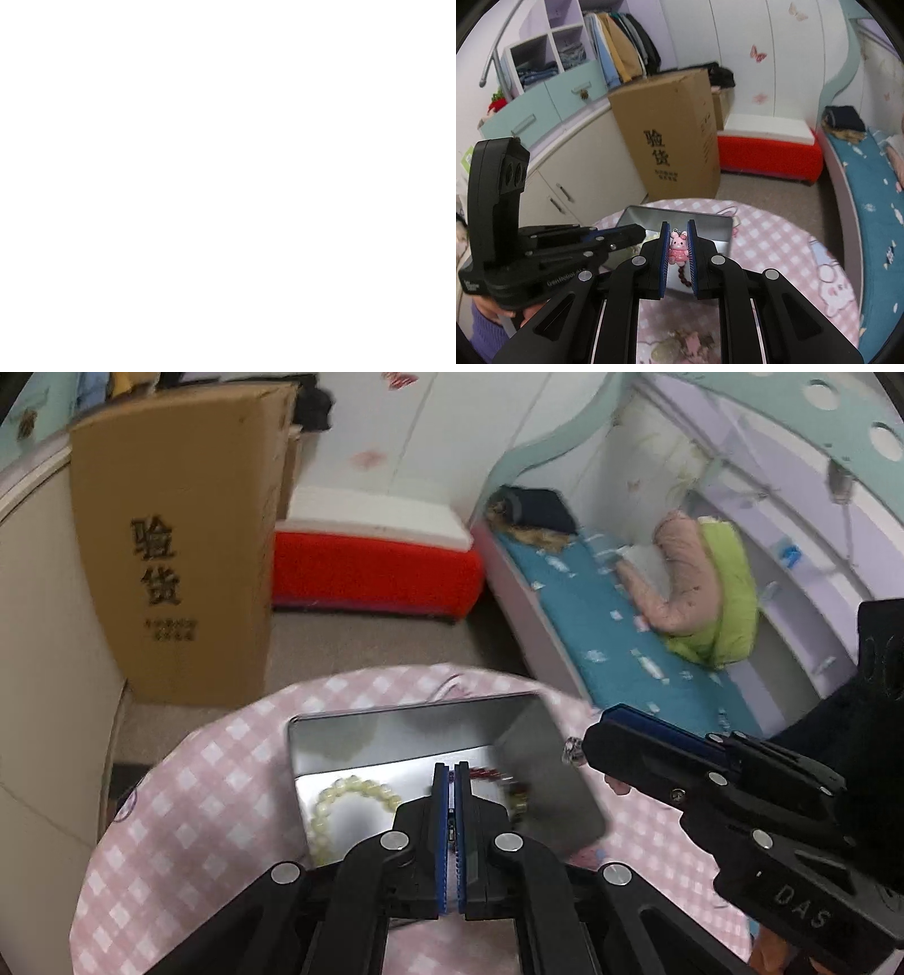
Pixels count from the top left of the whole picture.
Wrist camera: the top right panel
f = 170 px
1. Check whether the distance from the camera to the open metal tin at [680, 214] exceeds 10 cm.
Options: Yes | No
Yes
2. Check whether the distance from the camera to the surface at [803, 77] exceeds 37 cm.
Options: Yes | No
Yes
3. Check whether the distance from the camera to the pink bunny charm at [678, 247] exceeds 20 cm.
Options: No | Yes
No
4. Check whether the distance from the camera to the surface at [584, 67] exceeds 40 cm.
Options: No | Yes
Yes
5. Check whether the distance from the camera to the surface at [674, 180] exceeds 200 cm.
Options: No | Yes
No
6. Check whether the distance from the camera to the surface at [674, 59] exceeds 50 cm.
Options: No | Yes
Yes
